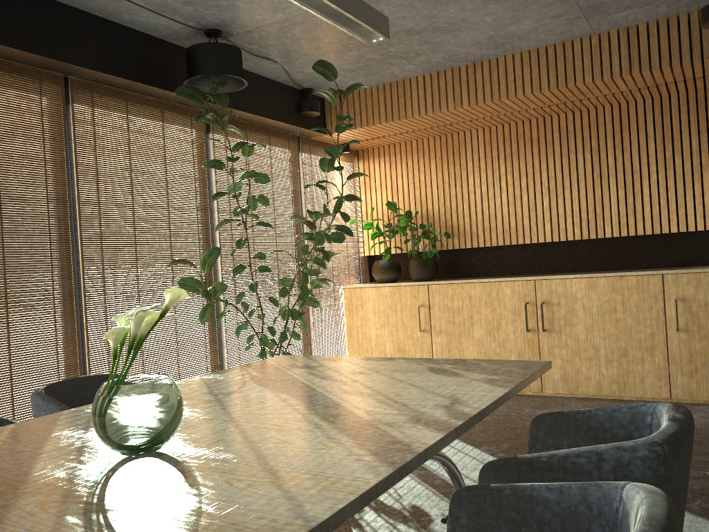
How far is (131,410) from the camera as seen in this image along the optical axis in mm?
1942

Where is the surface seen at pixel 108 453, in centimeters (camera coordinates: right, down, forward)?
(-83, 63, 207)

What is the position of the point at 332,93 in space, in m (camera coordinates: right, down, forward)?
(-0.20, -1.57, 5.57)

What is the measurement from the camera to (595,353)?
6242 millimetres

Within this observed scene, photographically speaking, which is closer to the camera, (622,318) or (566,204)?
(622,318)

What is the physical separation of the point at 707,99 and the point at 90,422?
20.8 ft

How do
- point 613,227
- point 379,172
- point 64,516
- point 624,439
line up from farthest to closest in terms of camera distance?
1. point 379,172
2. point 613,227
3. point 624,439
4. point 64,516

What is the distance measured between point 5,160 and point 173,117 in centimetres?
164

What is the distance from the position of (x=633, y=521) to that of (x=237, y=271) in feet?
14.8

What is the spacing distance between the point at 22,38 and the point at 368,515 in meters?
3.79

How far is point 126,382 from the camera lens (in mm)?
2176

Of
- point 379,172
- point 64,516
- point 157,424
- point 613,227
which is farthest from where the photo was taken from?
point 379,172

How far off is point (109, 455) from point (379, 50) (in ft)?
15.2

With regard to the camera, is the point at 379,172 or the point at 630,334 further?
the point at 379,172

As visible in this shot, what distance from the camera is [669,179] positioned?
639 cm

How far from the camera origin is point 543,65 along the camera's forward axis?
19.4 ft

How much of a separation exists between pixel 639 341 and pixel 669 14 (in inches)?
118

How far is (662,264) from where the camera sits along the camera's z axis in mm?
6625

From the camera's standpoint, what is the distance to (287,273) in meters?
6.80

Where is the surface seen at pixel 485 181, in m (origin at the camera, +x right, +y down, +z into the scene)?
(1.57, -1.02, 7.40)

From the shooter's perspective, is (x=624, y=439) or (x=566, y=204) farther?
(x=566, y=204)

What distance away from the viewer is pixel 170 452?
203 cm

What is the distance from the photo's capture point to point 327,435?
2112mm
